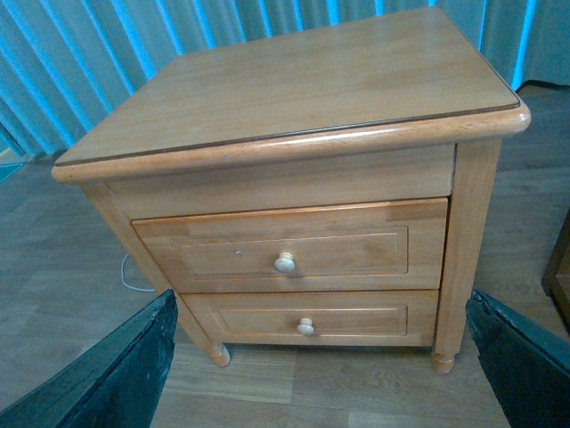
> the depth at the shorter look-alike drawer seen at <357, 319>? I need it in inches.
Around 20.5 in.
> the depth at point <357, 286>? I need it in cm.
Around 46.6 cm.
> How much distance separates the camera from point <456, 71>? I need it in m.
Around 0.356 m.
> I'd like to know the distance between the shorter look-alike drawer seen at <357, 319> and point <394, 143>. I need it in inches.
Around 11.9 in.
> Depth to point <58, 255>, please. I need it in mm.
Around 1150 mm.
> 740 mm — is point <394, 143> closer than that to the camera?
Yes.
